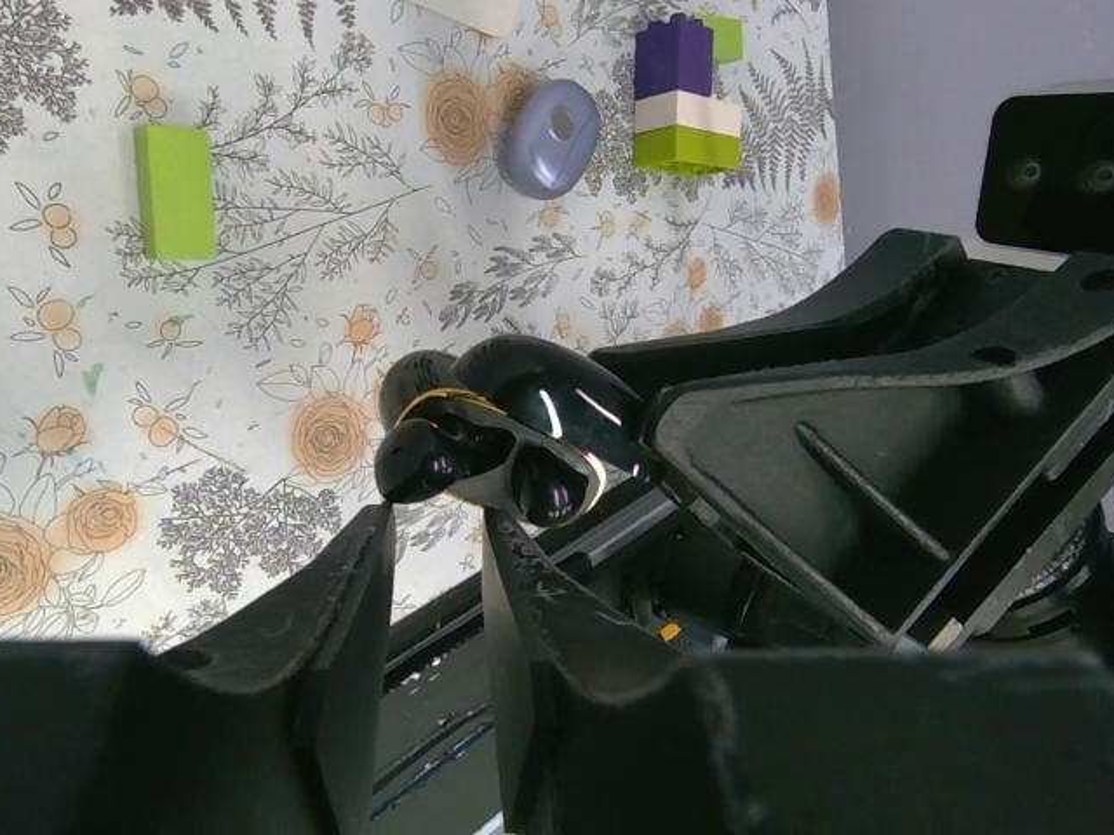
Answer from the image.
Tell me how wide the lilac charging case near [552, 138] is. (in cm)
4.4 centimeters
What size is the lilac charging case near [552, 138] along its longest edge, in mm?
63 millimeters
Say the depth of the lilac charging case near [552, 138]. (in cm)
38.3 centimeters
